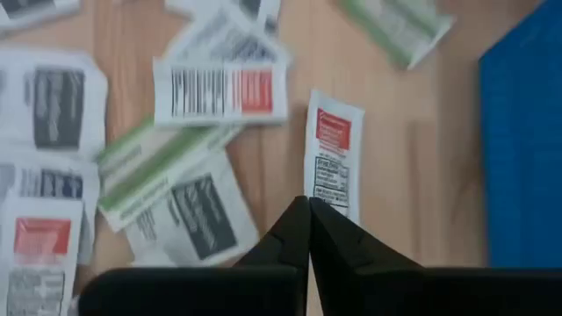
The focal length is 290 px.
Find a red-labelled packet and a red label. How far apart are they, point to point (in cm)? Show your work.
Red-labelled packet: pixel (327, 190), depth ≈ 14.5 cm
Red label: pixel (334, 129), depth ≈ 14.6 cm
Offset in the image plane ≈ 3.1 cm
Depth offset = 14.6 - 14.5 = 0.1 cm
Straight-line distance = sqrt(offset in the image plane^2 + depth offset^2) = sqrt(3.1^2 + 0.1^2) = 3.1 cm
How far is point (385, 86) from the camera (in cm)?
15.1
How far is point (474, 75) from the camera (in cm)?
15.7
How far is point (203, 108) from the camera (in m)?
0.138
